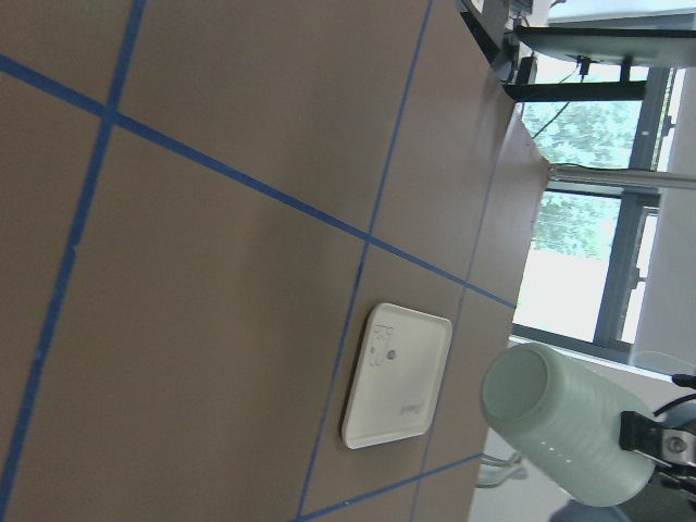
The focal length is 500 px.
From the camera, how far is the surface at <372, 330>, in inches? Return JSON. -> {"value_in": 29.8}
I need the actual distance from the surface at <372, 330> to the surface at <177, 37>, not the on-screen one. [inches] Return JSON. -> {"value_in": 18.9}
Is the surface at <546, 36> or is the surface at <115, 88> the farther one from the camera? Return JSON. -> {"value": "surface at <546, 36>"}
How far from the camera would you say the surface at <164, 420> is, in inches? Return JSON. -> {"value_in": 19.0}
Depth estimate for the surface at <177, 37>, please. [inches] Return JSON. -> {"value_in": 16.5}
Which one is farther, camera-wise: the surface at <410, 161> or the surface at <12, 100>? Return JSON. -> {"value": "surface at <410, 161>"}
